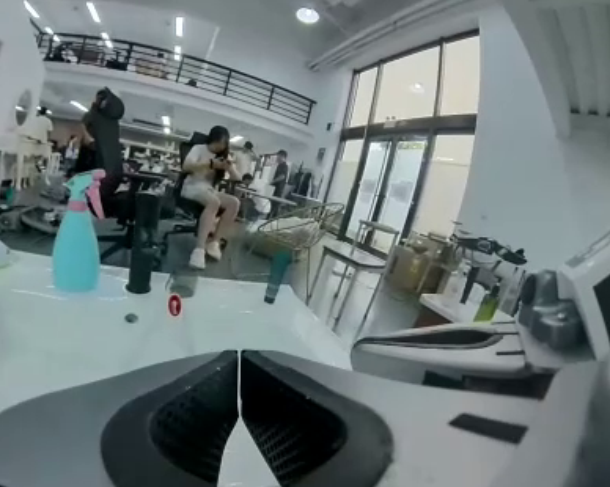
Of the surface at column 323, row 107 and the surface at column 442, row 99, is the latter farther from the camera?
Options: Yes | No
No
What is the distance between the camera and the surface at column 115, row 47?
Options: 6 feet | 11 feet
11 feet
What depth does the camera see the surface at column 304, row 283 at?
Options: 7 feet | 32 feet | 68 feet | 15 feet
7 feet
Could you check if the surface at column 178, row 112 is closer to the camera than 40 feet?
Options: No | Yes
Yes
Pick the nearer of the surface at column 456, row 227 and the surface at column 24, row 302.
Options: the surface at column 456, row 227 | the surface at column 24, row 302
the surface at column 24, row 302
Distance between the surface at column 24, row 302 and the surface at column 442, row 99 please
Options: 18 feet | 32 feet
18 feet
